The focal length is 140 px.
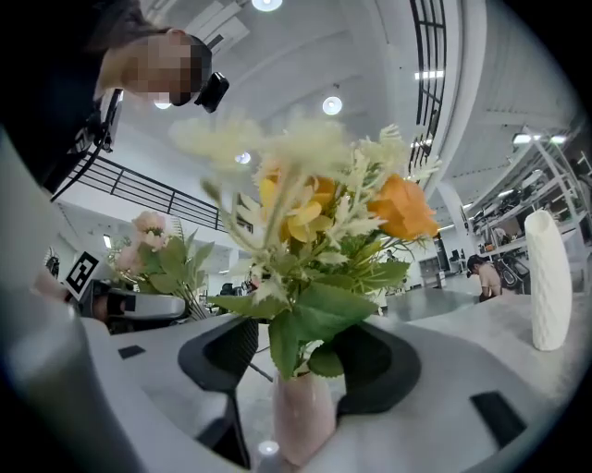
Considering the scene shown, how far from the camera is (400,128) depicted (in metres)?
3.284

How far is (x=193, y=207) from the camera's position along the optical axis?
3510mm

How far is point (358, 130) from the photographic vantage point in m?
4.014

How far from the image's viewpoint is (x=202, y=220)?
11.989 ft

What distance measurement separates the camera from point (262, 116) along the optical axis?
344.5cm

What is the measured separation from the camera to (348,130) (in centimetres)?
405.4

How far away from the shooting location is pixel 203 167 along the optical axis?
163.73 inches

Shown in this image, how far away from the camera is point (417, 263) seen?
399.2 cm

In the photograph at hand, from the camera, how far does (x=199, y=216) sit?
11.845ft
